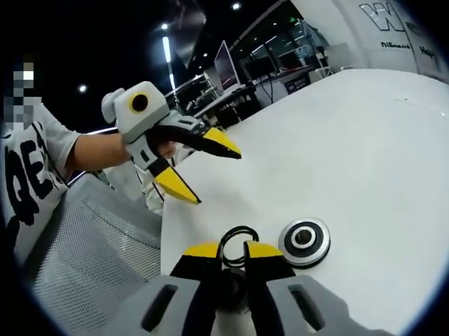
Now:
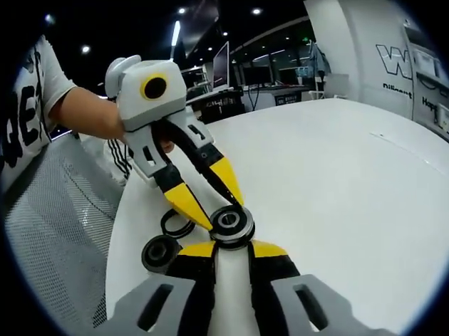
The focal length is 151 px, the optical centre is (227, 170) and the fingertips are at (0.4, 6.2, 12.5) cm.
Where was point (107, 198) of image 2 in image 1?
[146, 229]
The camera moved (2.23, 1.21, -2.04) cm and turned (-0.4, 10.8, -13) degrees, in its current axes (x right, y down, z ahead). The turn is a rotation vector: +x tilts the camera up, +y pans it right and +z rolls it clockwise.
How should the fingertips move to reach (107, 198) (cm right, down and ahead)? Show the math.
Same point in image 1: (146, 229)
Lens distortion: too large to triangulate
Depth ≈ 21.8 cm
Right of the camera ≈ -22.9 cm
Down from the camera ≈ 5.4 cm
From the fingertips = (right, down, depth) - fingertips = (-22.9, 5.4, 21.8) - (0.4, 6.2, 12.5) = (-23.3, -0.8, 9.3) cm
Between the fingers? no
